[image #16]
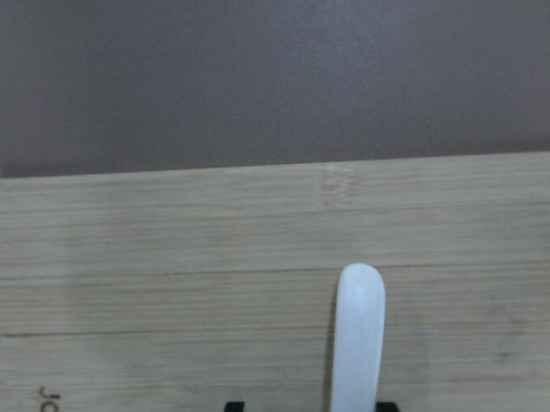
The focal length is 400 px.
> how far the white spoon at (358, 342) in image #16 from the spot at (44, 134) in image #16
The spot at (44, 134) in image #16 lies at a distance from the white spoon at (358, 342) in image #16 of about 15.8 cm.
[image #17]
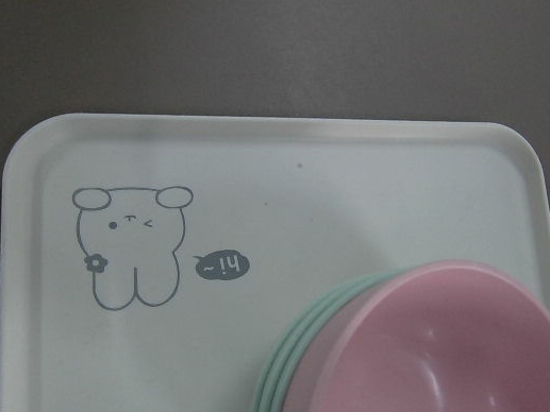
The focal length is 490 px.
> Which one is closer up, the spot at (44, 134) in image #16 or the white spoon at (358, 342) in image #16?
Of the two, the spot at (44, 134) in image #16 and the white spoon at (358, 342) in image #16, the one nearest the camera is the white spoon at (358, 342) in image #16.
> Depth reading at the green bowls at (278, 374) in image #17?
Measured from the camera, the green bowls at (278, 374) in image #17 is 22.6 cm away.
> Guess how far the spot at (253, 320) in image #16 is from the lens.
Measured from the camera, the spot at (253, 320) in image #16 is 15.4 cm away.
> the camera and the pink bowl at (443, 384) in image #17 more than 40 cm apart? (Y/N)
N
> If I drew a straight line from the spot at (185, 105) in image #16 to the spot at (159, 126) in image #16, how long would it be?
Measured in 3D, the distance from the spot at (185, 105) in image #16 to the spot at (159, 126) in image #16 is 1.4 cm.
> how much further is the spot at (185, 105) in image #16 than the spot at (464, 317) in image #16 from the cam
How much farther the spot at (185, 105) in image #16 is than the spot at (464, 317) in image #16 from the camera: 2.3 cm.
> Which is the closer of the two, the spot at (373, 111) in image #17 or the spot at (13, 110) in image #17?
Depth-wise, of the spot at (373, 111) in image #17 and the spot at (13, 110) in image #17, the nearer is the spot at (13, 110) in image #17.
